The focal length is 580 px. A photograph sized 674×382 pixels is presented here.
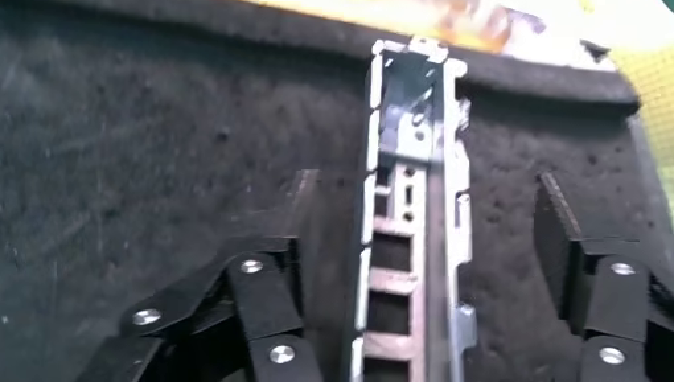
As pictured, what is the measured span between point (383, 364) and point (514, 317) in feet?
0.17

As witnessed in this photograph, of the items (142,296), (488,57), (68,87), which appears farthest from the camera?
(488,57)

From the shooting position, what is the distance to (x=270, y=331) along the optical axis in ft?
0.32

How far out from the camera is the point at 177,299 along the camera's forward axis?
11.0cm

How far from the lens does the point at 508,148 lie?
22.8 centimetres

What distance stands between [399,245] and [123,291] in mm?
83

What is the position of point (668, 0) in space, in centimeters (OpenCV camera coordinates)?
(116.1, -66.9, 188.3)

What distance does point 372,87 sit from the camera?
19.9cm

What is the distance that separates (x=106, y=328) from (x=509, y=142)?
15.9cm

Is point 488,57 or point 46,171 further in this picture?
point 488,57

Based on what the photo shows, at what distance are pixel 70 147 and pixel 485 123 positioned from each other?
5.92 inches

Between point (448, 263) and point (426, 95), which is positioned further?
point (426, 95)

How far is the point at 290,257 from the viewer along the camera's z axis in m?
0.12

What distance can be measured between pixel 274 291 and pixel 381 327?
0.07m

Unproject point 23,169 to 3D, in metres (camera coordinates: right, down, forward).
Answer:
(-0.090, -0.006, 0.177)

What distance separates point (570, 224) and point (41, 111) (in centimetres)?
15.9

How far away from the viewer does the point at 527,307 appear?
19.2 cm

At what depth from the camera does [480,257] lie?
198mm

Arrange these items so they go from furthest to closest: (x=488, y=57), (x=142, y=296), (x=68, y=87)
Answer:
(x=488, y=57)
(x=68, y=87)
(x=142, y=296)

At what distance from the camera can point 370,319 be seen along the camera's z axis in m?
0.17

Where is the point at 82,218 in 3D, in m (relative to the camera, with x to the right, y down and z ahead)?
(-0.072, 0.008, 0.173)

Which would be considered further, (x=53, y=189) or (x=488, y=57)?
(x=488, y=57)

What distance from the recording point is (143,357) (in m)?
0.10
